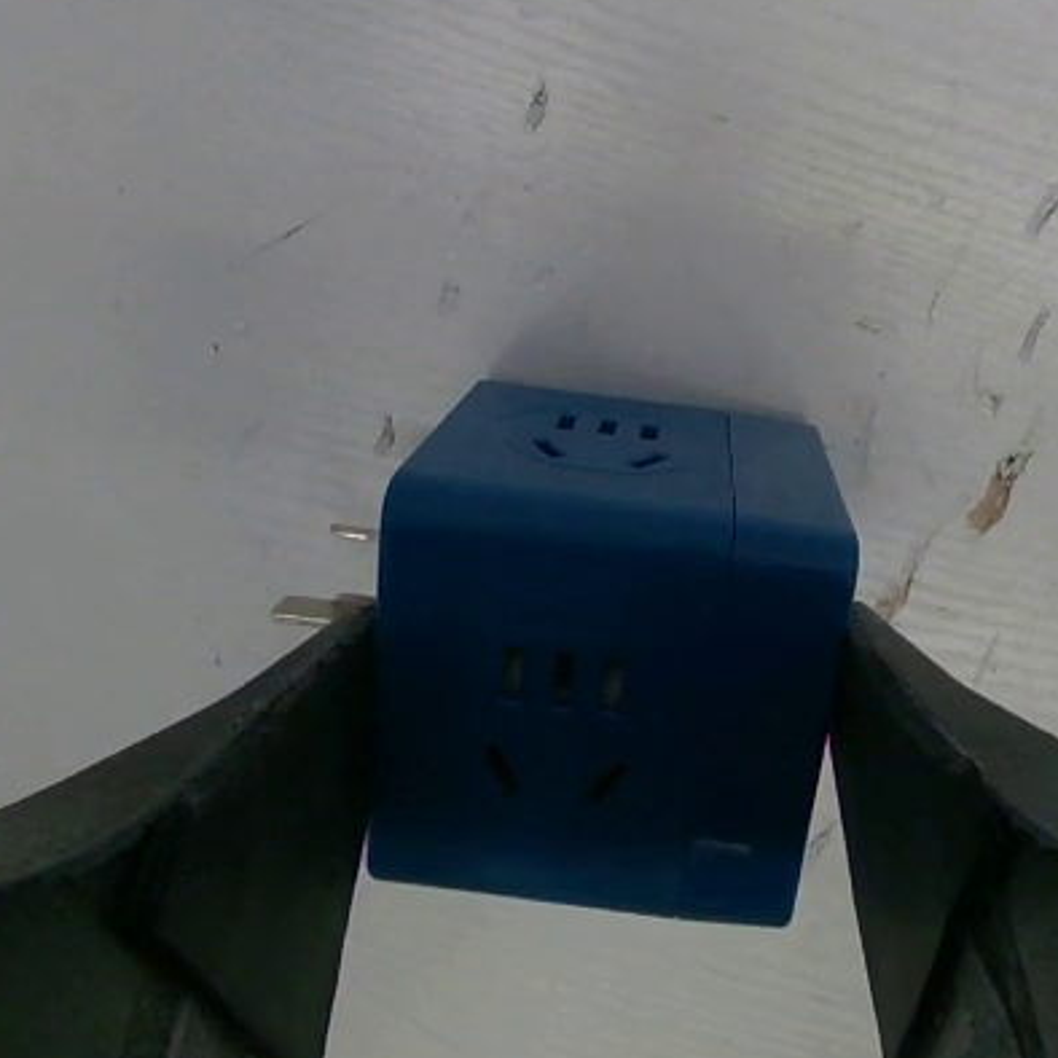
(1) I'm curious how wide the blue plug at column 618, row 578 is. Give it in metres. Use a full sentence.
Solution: The width across the blue plug at column 618, row 578 works out to 0.057 metres.
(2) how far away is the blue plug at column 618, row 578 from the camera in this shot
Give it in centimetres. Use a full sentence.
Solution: The blue plug at column 618, row 578 appears at a camera distance of 12.5 centimetres.
